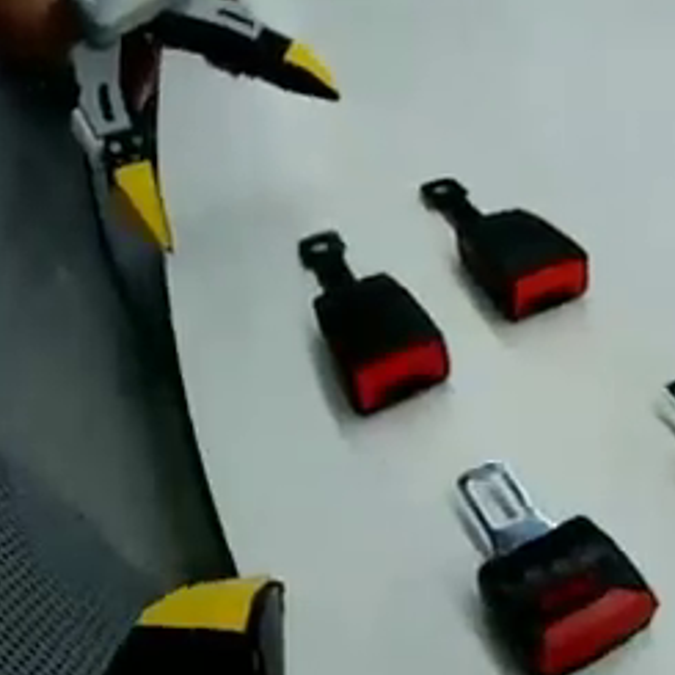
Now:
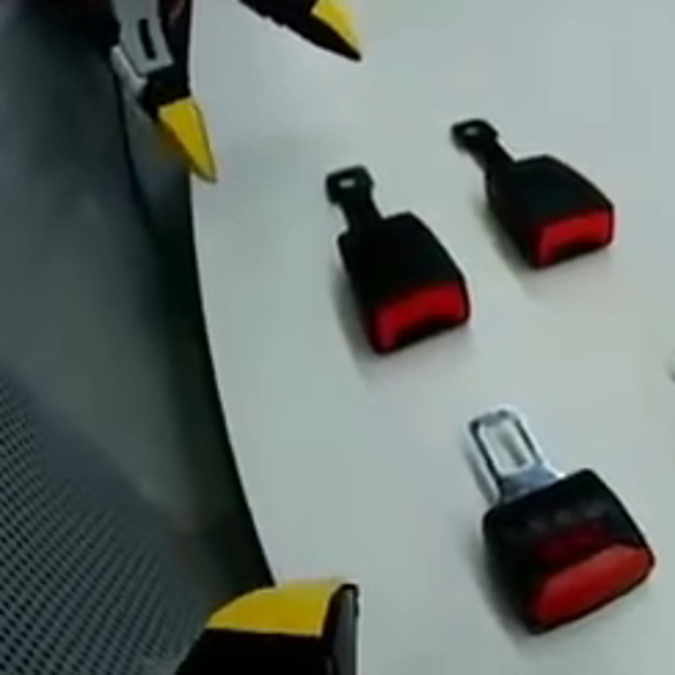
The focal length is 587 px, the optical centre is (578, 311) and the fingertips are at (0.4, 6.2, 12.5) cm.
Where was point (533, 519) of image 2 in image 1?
[529, 570]
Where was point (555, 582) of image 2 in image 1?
[556, 632]
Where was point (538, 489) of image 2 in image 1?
[532, 539]
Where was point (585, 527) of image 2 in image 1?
[581, 575]
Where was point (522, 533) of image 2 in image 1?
[518, 585]
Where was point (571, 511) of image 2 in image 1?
[567, 559]
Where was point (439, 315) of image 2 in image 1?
[419, 374]
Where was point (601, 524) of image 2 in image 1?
[598, 571]
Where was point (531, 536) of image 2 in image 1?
[528, 587]
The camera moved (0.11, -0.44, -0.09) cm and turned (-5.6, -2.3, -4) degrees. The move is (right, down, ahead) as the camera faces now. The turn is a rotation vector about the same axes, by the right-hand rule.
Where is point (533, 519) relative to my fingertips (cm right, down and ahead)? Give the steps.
Same point in image 1: (529, 570)
Lens distortion: too large to triangulate
Depth ≈ 19.8 cm
Right of the camera ≈ -1.6 cm
Down from the camera ≈ 7.4 cm
From the fingertips = (right, down, depth) − fingertips = (-1.6, 7.4, 19.8) − (0.4, 6.2, 12.5) = (-2.0, 1.2, 7.3) cm
If I closed now, would that point be between the fingertips? no
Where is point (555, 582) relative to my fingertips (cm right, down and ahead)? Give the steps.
Same point in image 1: (556, 632)
Lens distortion: too large to triangulate
Depth ≈ 18.5 cm
Right of the camera ≈ -0.8 cm
Down from the camera ≈ 9.3 cm
From the fingertips = (right, down, depth) − fingertips = (-0.8, 9.3, 18.5) − (0.4, 6.2, 12.5) = (-1.2, 3.1, 6.0) cm
If I closed now, would that point be between the fingertips? no
